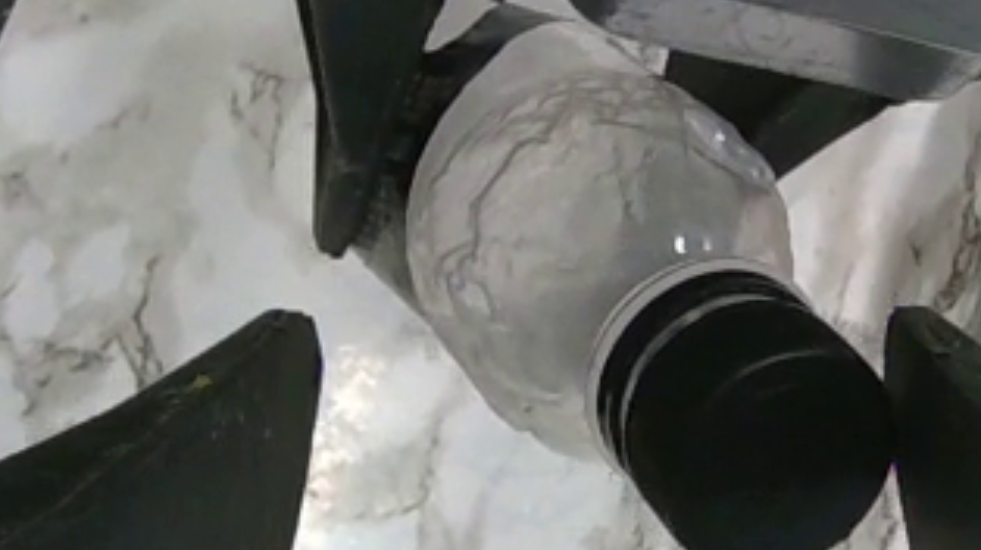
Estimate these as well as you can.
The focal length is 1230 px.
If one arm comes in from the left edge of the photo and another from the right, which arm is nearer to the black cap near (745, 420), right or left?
right
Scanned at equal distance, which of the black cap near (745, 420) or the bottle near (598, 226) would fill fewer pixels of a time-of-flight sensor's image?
the black cap
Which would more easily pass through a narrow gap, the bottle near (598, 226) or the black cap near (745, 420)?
the black cap
